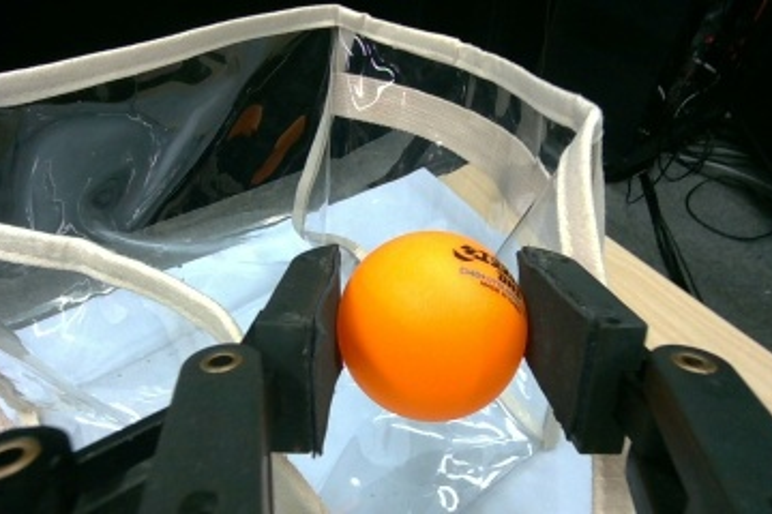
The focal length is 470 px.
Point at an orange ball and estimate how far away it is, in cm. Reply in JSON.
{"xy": [432, 326], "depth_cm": 8.3}
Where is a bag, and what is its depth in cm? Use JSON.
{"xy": [157, 163], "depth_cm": 23.7}
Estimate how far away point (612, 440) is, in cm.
7.6
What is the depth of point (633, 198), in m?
1.44
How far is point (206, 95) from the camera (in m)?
0.23
